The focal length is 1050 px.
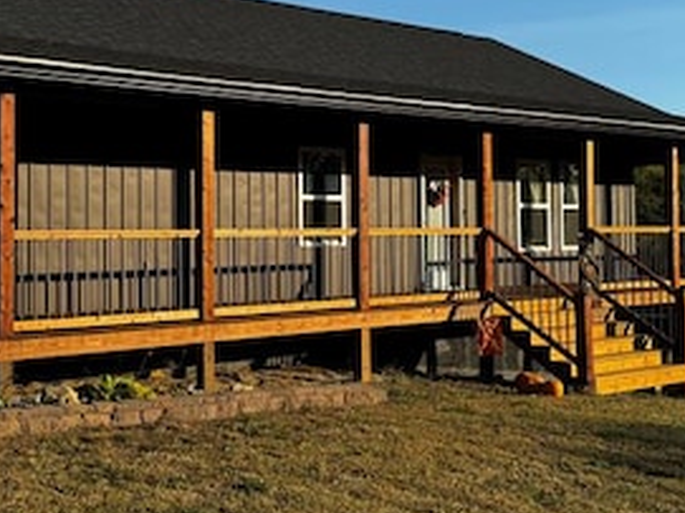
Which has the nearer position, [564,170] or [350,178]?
[350,178]

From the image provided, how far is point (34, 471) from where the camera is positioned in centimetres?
716

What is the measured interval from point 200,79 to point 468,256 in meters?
7.50

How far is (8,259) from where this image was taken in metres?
9.15

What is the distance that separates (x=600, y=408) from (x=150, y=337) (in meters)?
5.04

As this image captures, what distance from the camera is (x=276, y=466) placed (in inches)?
311

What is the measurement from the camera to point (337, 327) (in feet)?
39.7

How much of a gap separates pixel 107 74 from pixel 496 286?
7.38m

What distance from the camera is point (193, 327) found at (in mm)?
10719

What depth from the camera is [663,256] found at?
20341 millimetres

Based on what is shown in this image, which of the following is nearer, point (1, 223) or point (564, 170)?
point (1, 223)

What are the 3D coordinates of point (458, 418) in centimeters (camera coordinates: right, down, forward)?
(111, 157, 1062)

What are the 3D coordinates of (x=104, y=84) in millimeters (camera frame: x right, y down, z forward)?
(-2251, -1628, 9707)

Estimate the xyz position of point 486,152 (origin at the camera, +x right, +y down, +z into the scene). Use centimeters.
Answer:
(182, -134, 1370)

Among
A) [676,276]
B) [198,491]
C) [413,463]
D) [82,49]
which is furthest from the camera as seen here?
[676,276]

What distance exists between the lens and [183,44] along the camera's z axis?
1350 centimetres

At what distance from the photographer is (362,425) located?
9761mm

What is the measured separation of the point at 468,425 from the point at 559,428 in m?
0.89

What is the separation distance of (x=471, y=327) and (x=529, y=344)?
1720 mm

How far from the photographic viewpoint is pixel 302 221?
48.1ft

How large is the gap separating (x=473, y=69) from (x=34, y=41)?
946cm

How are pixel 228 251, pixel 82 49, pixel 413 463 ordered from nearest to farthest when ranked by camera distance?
pixel 413 463, pixel 82 49, pixel 228 251

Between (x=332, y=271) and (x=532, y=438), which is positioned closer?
(x=532, y=438)
